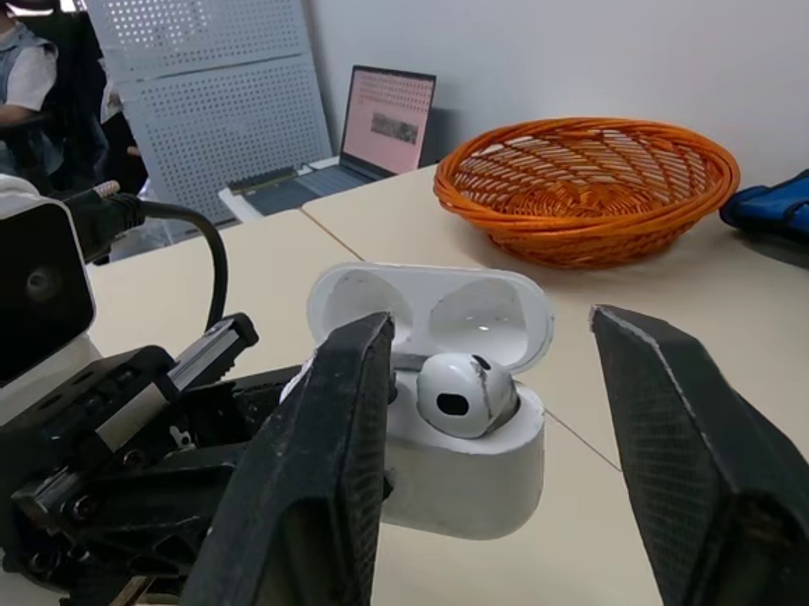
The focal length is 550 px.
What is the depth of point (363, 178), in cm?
110.6
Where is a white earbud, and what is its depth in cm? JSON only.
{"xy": [467, 393], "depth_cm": 9.9}
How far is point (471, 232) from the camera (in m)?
0.553
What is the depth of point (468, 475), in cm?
10.0
